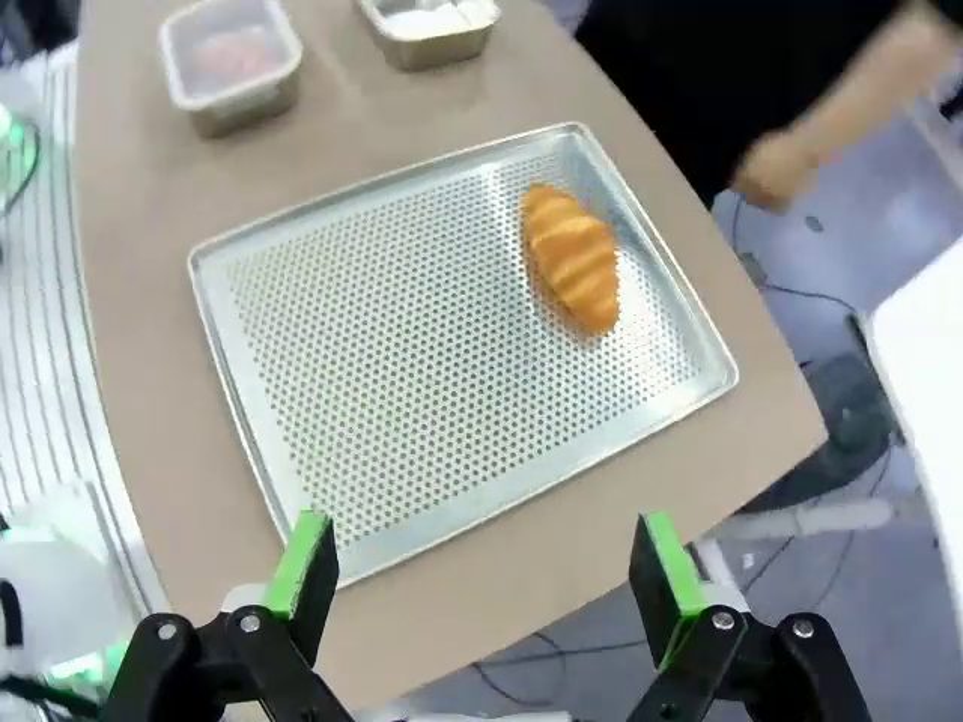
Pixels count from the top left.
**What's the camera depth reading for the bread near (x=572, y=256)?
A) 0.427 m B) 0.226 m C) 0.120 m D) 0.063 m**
A)

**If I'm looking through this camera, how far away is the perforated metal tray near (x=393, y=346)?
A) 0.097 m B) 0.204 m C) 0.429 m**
C)

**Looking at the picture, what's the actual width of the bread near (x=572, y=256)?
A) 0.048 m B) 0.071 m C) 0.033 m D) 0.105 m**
B)

